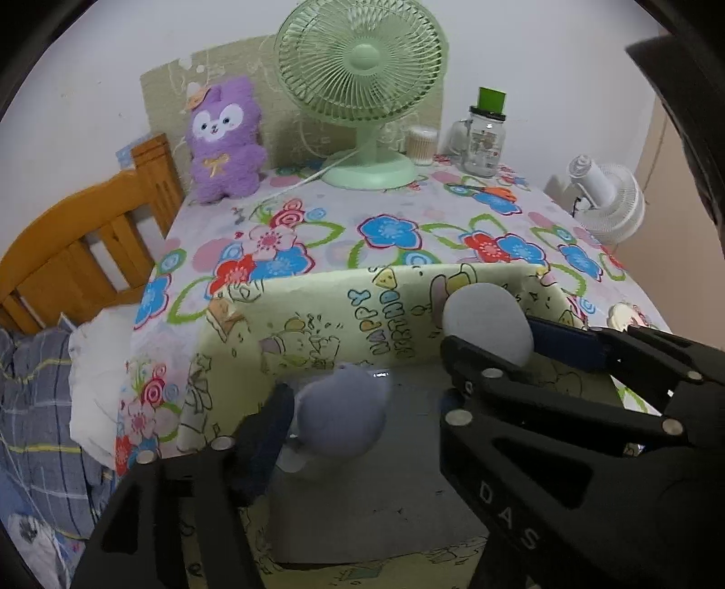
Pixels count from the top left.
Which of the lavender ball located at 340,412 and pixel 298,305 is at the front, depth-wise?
The lavender ball located at 340,412
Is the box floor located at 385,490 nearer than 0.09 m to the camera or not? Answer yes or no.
No
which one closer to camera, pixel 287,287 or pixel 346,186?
Pixel 287,287
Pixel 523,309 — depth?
0.163 m
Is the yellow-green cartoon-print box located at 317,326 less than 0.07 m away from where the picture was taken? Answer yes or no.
No
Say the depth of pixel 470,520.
0.135 m
